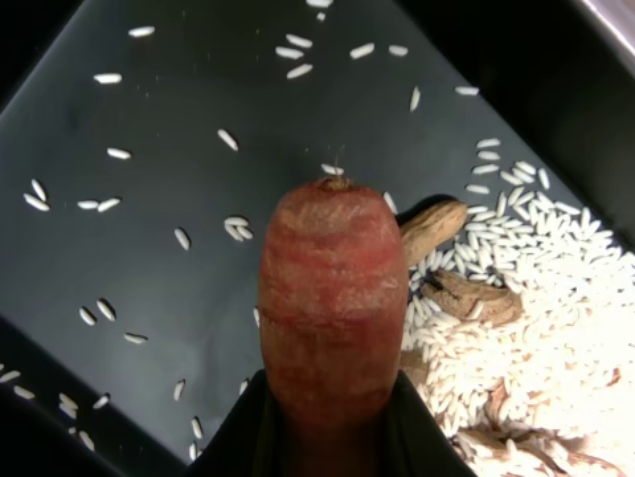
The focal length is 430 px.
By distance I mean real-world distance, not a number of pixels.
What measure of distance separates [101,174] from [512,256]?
12.0 centimetres

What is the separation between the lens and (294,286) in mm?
66

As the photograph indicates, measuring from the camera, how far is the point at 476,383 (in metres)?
0.123

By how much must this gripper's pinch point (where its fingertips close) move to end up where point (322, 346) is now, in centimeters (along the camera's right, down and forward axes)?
(-0.1, -1.7, -2.8)

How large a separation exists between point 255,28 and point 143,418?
0.405 ft

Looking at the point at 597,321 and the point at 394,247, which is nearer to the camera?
the point at 394,247

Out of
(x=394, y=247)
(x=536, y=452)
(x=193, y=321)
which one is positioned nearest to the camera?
(x=394, y=247)

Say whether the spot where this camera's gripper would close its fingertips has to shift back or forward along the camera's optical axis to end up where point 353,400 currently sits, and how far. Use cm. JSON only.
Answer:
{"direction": "back", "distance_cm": 2.5}

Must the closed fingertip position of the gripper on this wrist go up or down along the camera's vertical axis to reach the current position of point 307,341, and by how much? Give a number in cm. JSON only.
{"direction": "up", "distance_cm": 1.8}

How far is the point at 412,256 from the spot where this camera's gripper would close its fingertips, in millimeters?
42

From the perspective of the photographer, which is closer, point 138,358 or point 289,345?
point 289,345

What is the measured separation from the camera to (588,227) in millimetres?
118

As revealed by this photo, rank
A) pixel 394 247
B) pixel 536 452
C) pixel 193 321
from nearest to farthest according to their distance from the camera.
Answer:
pixel 394 247
pixel 536 452
pixel 193 321

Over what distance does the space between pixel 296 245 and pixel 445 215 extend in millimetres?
61

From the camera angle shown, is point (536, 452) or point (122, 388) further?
point (122, 388)

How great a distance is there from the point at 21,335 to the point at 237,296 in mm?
71

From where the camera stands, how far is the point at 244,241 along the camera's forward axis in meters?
0.127

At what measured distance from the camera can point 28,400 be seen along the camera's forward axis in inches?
5.57

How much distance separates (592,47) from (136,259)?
13.7 cm

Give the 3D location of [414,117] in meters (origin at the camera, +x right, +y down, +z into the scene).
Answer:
(0.027, -0.033, 0.118)

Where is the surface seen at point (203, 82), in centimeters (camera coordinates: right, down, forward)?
(-3.1, -4.3, 11.9)

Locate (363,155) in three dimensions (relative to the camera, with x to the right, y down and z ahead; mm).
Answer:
(13, -23, 120)

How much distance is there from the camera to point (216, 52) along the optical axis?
11.7cm

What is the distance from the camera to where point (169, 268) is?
0.130m

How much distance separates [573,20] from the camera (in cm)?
10.5

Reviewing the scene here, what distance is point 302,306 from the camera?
0.066m
